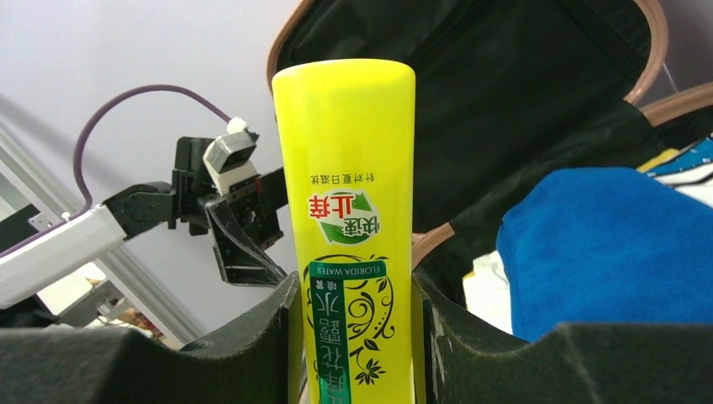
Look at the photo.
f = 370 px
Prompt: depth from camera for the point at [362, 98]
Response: Roughly 10.3 cm.

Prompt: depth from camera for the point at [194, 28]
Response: Roughly 63.5 cm.

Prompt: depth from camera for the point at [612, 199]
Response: Roughly 29.5 cm.

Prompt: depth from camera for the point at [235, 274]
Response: Roughly 40.9 cm.

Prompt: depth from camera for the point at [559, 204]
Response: Roughly 34.8 cm.

